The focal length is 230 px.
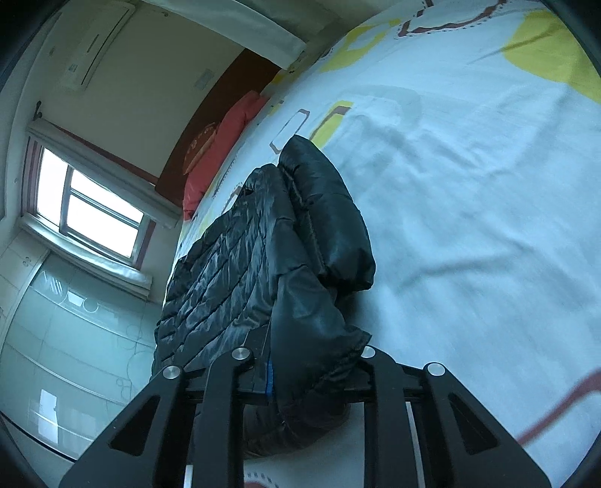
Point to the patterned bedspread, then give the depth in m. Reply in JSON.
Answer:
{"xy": [469, 187], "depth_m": 0.111}

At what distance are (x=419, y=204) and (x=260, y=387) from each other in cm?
13.8

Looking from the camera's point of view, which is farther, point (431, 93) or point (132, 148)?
point (132, 148)

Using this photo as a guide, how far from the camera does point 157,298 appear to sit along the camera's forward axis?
2.359 metres

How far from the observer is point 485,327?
80 mm

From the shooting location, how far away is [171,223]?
5.746ft

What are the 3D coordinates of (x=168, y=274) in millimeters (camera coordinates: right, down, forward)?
(-1470, 264, 2199)

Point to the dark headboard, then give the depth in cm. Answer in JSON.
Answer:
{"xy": [210, 116], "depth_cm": 141.6}

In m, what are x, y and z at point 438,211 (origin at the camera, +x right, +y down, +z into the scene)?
(0.083, -0.024, 0.124)

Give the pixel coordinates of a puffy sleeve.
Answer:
(331, 210)

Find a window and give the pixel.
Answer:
(89,210)

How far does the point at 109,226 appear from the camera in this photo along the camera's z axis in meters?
1.826

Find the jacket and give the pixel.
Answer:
(262, 240)

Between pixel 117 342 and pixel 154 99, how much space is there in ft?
7.433

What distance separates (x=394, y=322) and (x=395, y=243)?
0.168ft

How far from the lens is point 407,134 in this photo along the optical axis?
16.8cm

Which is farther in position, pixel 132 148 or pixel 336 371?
pixel 132 148

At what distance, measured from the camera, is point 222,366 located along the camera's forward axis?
0.215 feet

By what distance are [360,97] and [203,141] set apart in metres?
1.282

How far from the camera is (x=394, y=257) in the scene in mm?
139

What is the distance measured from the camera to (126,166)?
146.9 cm

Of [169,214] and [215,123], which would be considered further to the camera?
[169,214]
